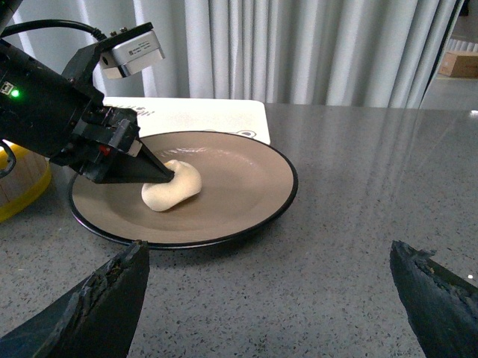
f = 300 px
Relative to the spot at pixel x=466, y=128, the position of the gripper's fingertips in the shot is lower.
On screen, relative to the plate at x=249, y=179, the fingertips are lower.
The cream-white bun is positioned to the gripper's left.
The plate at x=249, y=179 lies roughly 240mm from the fingertips.
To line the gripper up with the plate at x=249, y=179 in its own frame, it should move 3mm to the right and 97mm down.
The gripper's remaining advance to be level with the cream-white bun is 160mm.
